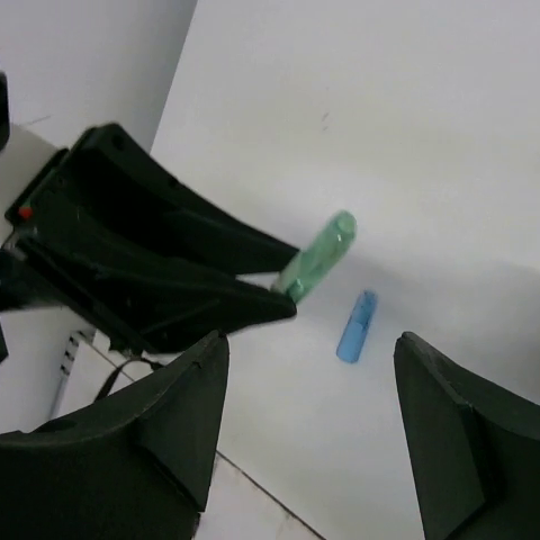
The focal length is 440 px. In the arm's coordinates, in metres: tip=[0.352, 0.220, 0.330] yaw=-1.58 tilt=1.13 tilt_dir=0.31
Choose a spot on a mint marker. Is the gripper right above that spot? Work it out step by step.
Mint marker: pixel (321, 257)
Spot straight below the gripper: (508, 347)
Offset right in the image ~ -0.024 m
Offset up in the image ~ 0.040 m
Image right, in the arm's axes = (cos(yaw), sin(yaw)) = (cos(-1.58), sin(-1.58)) = (-0.009, -1.000)
Image up, in the arm's axes = (-sin(yaw), cos(yaw)) = (1.000, -0.009)
Move = offset right * image right + offset up * image up = -0.024 * (-0.009, -1.000) + 0.040 * (1.000, -0.009) = (0.040, 0.024) m
Goal = tip + move = (0.352, 0.220) + (0.040, 0.024) = (0.392, 0.244) m
Distance to move = sqrt(0.040**2 + 0.024**2) = 0.047 m
Lined up (within 0.02 m)? 0.047 >= 0.02, so no
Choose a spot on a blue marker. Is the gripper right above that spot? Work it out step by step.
Blue marker: pixel (357, 324)
Spot straight below the gripper: (508, 347)
Offset right in the image ~ -0.159 m
Offset up in the image ~ 0.029 m
Image right, in the arm's axes = (cos(yaw), sin(yaw)) = (cos(-1.58), sin(-1.58)) = (-0.009, -1.000)
Image up, in the arm's axes = (-sin(yaw), cos(yaw)) = (1.000, -0.009)
Move = offset right * image right + offset up * image up = -0.159 * (-0.009, -1.000) + 0.029 * (1.000, -0.009) = (0.030, 0.159) m
Goal = tip + move = (0.352, 0.220) + (0.030, 0.159) = (0.382, 0.379) m
Distance to move = sqrt(0.030**2 + 0.159**2) = 0.162 m
Lined up (within 0.02 m)? 0.162 >= 0.02, so no
